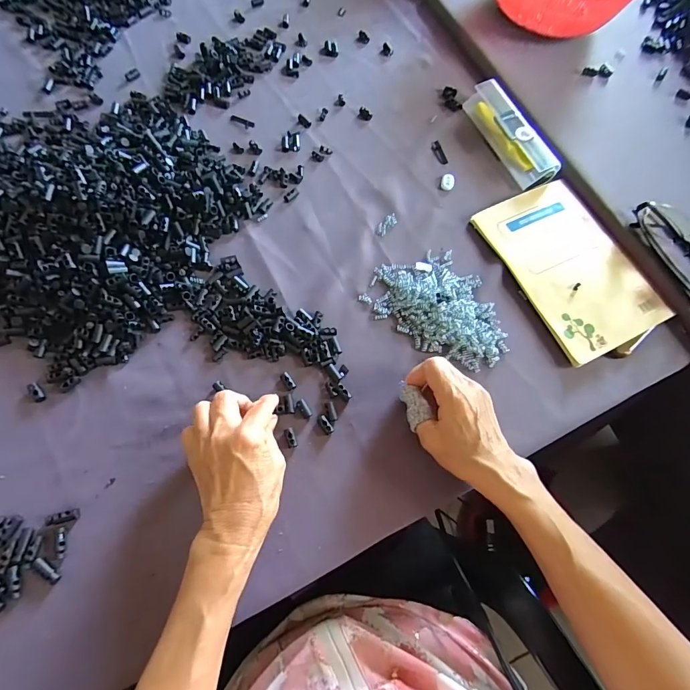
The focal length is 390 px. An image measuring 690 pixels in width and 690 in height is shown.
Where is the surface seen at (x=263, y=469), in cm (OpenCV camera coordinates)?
(-6.3, 9.6, 30.2)

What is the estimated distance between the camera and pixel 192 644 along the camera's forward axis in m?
0.254

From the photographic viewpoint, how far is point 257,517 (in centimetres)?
28.9

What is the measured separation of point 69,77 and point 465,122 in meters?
0.527

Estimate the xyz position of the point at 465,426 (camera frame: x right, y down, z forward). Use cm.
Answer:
(9.8, 6.6, 31.7)

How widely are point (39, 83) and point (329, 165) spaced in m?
0.392

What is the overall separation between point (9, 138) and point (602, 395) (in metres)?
0.746

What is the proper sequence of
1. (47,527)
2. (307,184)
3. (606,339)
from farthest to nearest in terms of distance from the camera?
(307,184) > (606,339) > (47,527)

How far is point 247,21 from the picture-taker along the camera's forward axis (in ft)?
1.892

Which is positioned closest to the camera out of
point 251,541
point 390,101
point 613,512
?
point 251,541

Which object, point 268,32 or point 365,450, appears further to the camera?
point 268,32

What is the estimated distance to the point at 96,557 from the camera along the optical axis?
0.325 meters

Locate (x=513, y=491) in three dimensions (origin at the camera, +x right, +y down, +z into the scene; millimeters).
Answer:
(135, 117, 313)

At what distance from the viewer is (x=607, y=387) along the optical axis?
0.420 m

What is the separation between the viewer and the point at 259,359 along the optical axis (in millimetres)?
395

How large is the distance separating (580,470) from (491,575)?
0.463m

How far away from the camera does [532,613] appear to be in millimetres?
370

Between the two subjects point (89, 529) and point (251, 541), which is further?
point (89, 529)

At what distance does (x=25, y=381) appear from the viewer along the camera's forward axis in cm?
37.5

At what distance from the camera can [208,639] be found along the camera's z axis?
10.14 inches

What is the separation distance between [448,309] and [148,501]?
33.9 cm

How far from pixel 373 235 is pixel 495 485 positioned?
0.295m
